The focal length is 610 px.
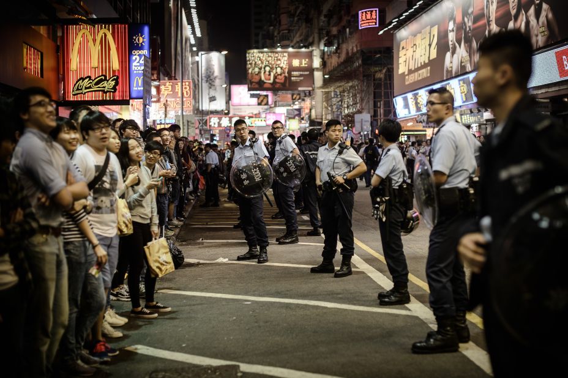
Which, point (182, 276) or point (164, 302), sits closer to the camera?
point (164, 302)

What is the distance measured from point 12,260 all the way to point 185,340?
241 centimetres

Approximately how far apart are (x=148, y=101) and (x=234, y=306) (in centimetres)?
751

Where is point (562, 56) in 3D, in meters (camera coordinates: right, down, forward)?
(8.28, -3.93, 18.16)

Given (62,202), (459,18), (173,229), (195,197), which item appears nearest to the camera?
(62,202)

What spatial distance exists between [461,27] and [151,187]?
2344 cm

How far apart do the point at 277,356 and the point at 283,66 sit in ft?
146

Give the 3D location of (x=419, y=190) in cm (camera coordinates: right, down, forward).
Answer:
(117, 1, 528)

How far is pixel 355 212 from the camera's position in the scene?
16.6 m

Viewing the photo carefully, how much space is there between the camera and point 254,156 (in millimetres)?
9938

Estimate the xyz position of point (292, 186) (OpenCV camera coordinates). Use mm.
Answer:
(153, -51, 11344)

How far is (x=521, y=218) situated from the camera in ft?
7.34

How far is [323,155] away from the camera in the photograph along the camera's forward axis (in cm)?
861

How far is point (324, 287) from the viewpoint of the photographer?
7.57 metres

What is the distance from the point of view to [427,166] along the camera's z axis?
5.04 m

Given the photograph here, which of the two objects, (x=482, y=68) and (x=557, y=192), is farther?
(x=482, y=68)

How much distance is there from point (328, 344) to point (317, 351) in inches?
7.8

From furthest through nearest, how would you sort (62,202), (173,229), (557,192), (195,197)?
1. (195,197)
2. (173,229)
3. (62,202)
4. (557,192)

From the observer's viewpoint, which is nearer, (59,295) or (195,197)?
(59,295)

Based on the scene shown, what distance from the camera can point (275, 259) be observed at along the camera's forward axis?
981cm

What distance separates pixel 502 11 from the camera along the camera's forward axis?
72.8 feet

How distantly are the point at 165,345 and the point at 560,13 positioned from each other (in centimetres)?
1718

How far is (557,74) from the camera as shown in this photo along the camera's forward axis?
1855cm
